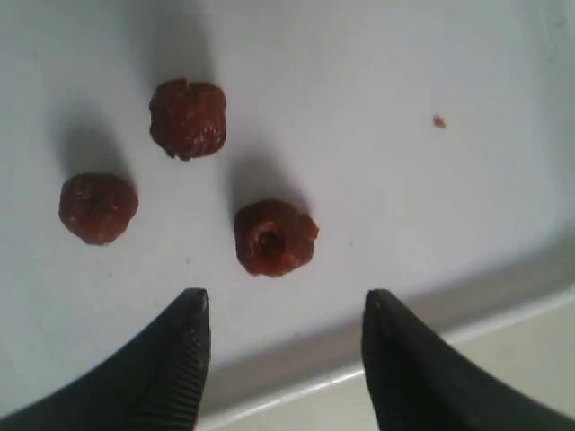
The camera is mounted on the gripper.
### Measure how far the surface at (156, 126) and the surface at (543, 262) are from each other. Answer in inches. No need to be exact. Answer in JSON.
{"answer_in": 6}

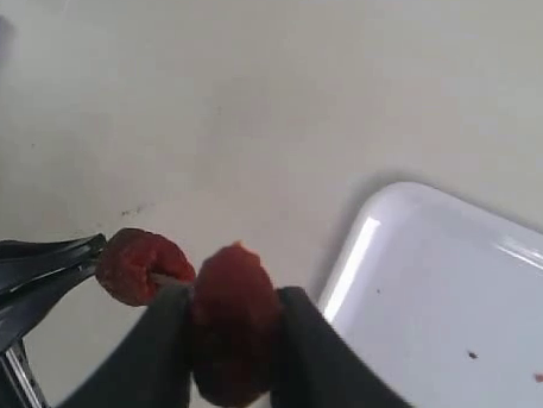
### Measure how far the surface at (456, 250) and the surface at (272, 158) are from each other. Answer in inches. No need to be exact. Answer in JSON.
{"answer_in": 6}

